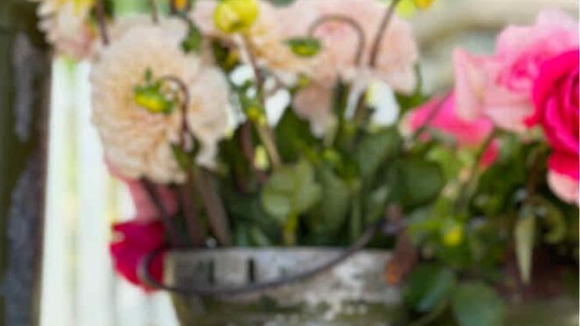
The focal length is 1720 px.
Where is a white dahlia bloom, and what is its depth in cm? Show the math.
Pixel: (143, 125)
Edge pixels: (145, 20), (165, 183)
Span in pixels = sqrt((165 - 145)^2 + (183 - 20)^2) = 164 px
Actual span ≈ 11.3 cm
Depth = focal length * actual span / span in pixels = 1720 * 11.3 / 164 = 118.5 cm
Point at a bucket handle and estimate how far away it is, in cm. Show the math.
Pixel: (255, 285)
Edge pixels: (145, 285), (386, 231)
Span in pixels = sqrt((386 - 145)^2 + (285 - 231)^2) = 247 px
Actual span ≈ 17.0 cm
Depth = focal length * actual span / span in pixels = 1720 * 17.0 / 247 = 118.4 cm
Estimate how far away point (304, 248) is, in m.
1.201
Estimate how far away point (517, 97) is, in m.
1.209
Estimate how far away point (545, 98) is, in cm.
118.1
